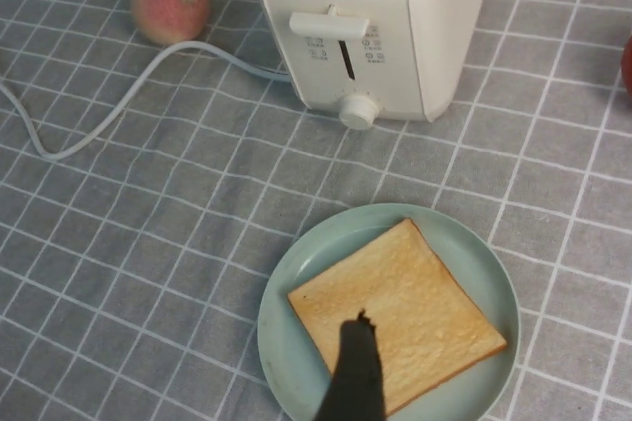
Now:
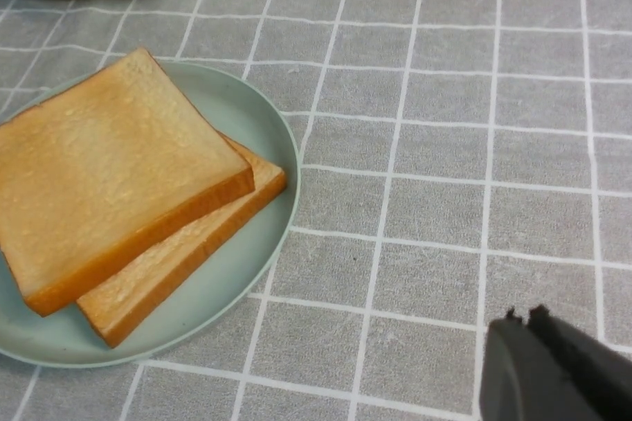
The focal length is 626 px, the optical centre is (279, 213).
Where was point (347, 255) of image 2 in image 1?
[574, 404]
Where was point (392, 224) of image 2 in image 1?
[614, 384]
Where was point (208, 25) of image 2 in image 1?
[470, 157]
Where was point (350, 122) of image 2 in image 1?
[589, 280]
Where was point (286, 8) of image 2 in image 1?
[542, 150]
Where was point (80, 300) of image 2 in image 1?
hidden
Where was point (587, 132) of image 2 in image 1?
out of view
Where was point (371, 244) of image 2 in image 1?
[594, 398]
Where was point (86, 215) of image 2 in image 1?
[387, 355]
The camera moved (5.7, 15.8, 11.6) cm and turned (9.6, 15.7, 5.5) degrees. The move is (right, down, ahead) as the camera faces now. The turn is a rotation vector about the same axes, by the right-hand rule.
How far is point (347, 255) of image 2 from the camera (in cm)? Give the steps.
Same point in image 1: (574, 404)
Lens distortion: small
Corrected for the turn = (574, 404) rotated by (-9.6, -15.7, -5.5) degrees = (416, 482)
Disparity in y = 482 - 255 = 227 px
Pixels from centre = 482 - 213 = 269 px
Depth = (focal length * move down - pixels from centre * move ahead) / disparity = (626 * 15.8 - 269 * 11.6) / 227 = (9890.8 - 3120.4) / 227 = 6770.4 / 227 = 29.8 cm
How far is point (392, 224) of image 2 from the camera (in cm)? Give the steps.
Same point in image 1: (614, 384)
Lens distortion: small
Corrected for the turn = (614, 384) rotated by (-9.6, -15.7, -5.5) degrees = (447, 455)
Disparity in y = 455 - 224 = 231 px
Pixels from centre = 455 - 213 = 242 px
Depth = (focal length * move down - pixels from centre * move ahead) / disparity = (626 * 15.8 - 242 * 11.6) / 231 = (9890.8 - 2807.2) / 231 = 7083.6 / 231 = 30.7 cm
